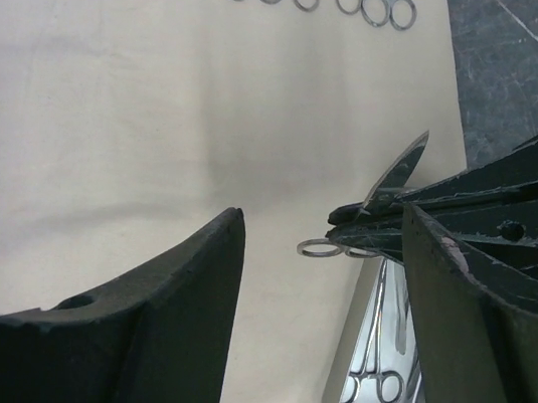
* **the cloth @ [121, 104] horizontal side vs hand:** left
* **approach-axis distance from the gripper tips to the cloth @ [121, 104]:** 150 mm
